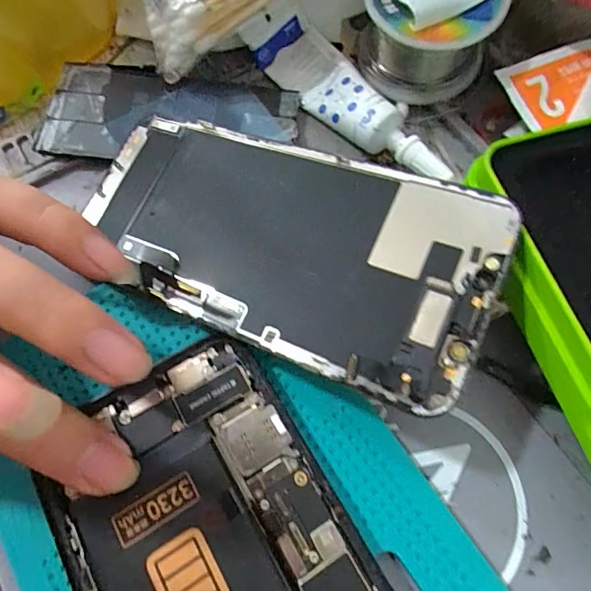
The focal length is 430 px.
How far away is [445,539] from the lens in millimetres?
126

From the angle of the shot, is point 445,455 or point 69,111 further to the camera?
point 69,111

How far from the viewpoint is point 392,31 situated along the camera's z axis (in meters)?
0.16

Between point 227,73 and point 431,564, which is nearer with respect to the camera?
point 431,564

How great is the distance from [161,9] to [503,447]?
0.20 meters

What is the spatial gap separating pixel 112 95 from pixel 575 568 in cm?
23.4

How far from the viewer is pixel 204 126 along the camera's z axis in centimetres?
16.1

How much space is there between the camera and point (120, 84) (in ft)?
0.59

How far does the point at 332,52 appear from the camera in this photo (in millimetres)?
189

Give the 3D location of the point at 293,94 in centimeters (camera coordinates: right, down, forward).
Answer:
(-0.1, -8.7, 18.4)

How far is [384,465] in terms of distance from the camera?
0.13m

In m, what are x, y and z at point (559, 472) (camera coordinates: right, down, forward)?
(0.085, 0.057, 0.137)

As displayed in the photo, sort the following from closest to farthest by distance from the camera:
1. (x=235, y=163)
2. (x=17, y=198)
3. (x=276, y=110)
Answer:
1. (x=17, y=198)
2. (x=235, y=163)
3. (x=276, y=110)

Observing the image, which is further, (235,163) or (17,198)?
(235,163)

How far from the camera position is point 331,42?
0.19m

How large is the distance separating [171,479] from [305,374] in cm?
5.1

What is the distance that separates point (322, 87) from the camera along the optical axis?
185 millimetres

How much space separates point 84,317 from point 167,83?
116 millimetres

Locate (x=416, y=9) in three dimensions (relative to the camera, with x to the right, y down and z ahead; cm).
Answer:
(4.5, -10.5, 15.6)

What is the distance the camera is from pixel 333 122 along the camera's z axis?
178mm

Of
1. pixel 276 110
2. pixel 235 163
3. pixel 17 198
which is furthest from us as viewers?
pixel 276 110

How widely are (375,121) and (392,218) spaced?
0.06m

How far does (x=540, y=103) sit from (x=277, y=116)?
10.5 cm
